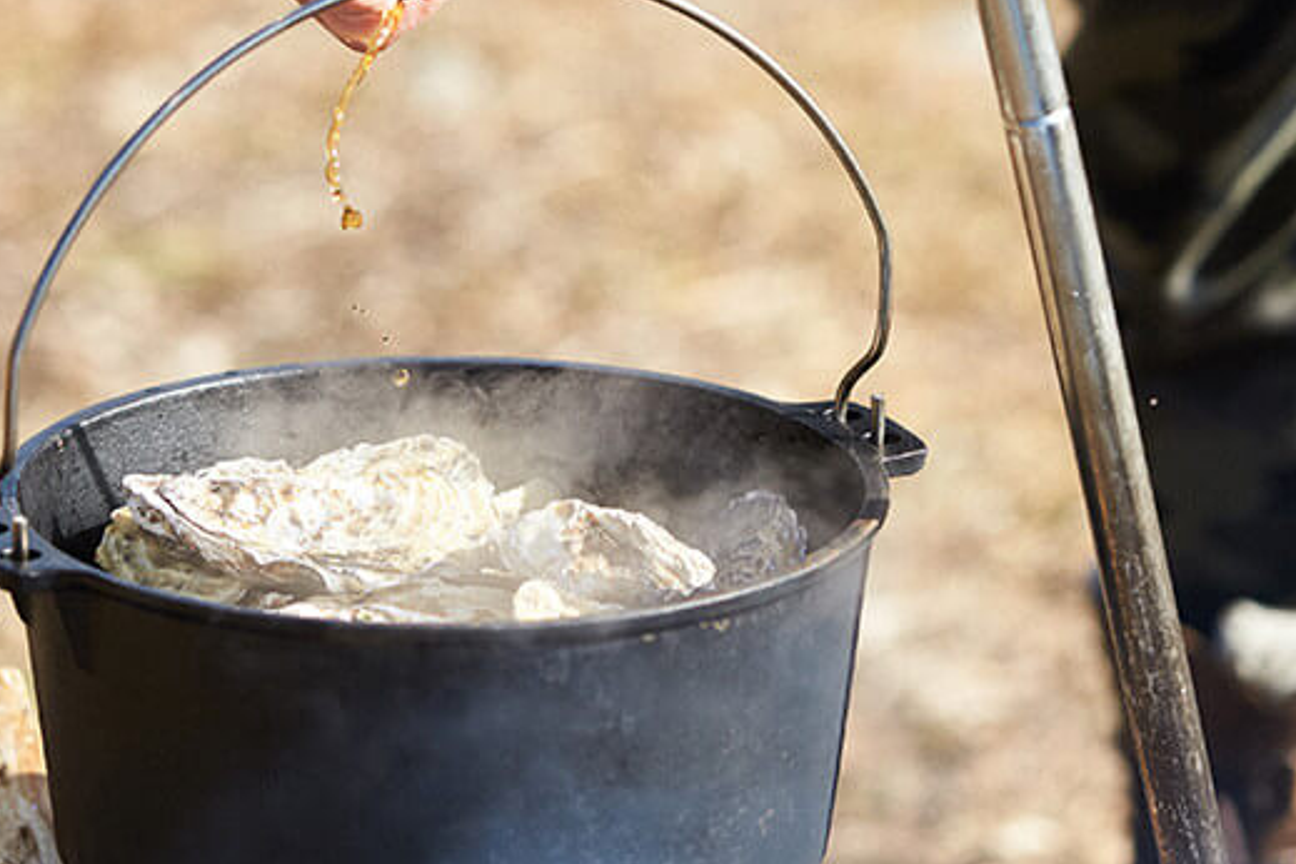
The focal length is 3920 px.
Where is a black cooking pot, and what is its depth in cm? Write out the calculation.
Pixel: (445, 717)
Edge pixels: (43, 700), (855, 625)
Size in pixels = √((855 - 43)² + (700 - 625)²) = 815 px
True size ≈ 25.3 cm
Depth = focal length · true size / size in pixels = 3920 · 25.3 / 815 = 121.7 cm
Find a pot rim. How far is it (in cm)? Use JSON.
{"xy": [318, 625], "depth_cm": 116.8}
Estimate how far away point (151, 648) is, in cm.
120.3
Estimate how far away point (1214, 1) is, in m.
1.643
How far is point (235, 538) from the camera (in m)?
1.261
